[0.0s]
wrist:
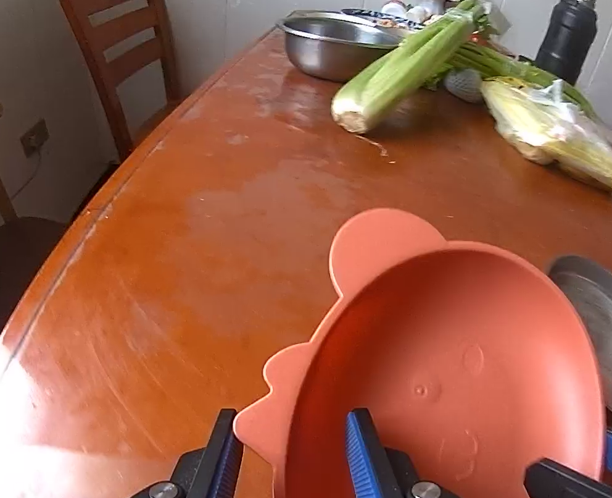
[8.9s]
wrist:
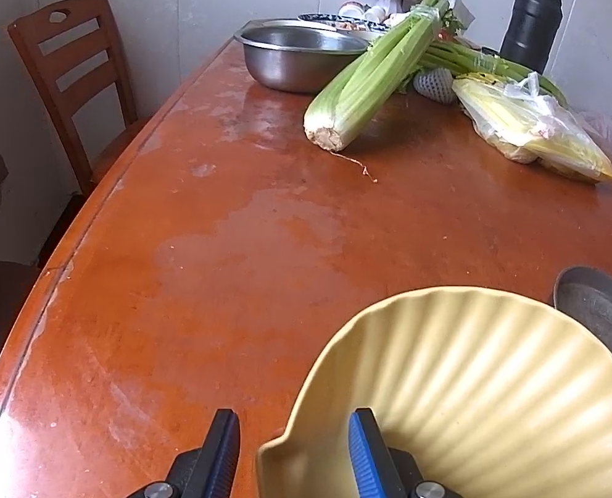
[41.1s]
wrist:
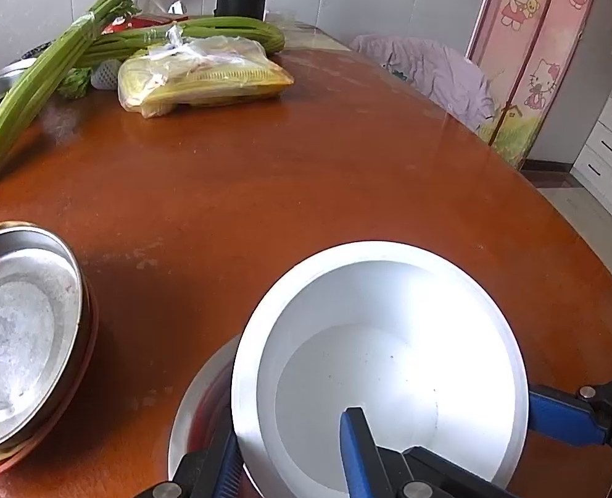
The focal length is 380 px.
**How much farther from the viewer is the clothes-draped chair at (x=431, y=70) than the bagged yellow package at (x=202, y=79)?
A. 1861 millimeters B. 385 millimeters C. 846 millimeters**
C.

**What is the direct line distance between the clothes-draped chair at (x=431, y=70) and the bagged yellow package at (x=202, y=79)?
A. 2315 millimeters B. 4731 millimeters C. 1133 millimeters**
C.

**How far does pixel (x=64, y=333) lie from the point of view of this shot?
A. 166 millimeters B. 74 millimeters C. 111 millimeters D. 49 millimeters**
A.

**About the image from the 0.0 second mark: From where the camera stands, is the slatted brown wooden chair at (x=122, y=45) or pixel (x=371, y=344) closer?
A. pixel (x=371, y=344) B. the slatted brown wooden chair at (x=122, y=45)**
A.

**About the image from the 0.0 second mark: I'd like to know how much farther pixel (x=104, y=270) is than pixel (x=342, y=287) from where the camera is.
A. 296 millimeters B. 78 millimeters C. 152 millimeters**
B.

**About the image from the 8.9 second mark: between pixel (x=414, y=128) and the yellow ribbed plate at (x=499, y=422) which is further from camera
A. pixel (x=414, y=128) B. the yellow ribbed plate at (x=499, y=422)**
A.

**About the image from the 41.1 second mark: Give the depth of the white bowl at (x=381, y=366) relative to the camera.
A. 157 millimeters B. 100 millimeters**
A.

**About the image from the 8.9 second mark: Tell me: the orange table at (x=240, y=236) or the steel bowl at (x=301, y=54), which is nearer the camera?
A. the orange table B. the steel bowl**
A.

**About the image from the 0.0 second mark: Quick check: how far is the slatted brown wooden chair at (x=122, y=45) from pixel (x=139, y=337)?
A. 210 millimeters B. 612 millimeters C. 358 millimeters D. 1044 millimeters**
D.

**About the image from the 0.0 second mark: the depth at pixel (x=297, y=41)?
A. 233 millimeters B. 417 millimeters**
B.

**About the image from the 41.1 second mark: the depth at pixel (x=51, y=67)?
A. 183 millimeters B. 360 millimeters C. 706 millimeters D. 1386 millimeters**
B.

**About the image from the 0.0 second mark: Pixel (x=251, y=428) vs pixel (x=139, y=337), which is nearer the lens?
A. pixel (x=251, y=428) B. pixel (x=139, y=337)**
A.

